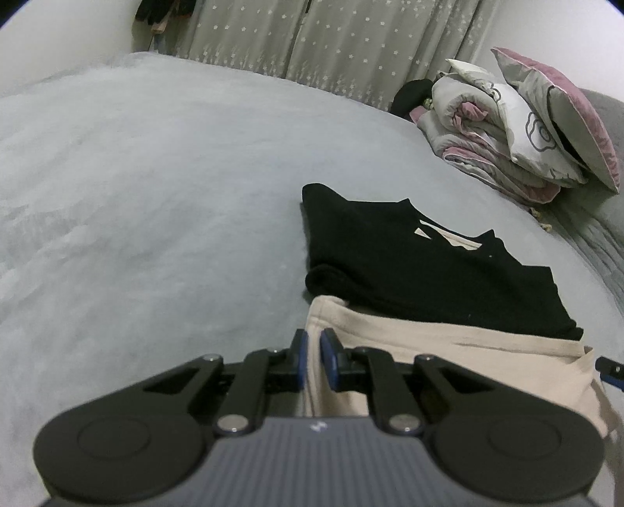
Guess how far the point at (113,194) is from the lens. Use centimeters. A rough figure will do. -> 22 centimeters
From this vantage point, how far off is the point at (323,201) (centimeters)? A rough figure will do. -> 27 centimeters
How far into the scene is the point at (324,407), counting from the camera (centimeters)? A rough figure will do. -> 14 centimeters
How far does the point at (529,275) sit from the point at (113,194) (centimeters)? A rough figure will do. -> 51 centimeters
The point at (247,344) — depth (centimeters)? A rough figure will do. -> 16 centimeters
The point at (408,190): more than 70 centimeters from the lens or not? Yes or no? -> no
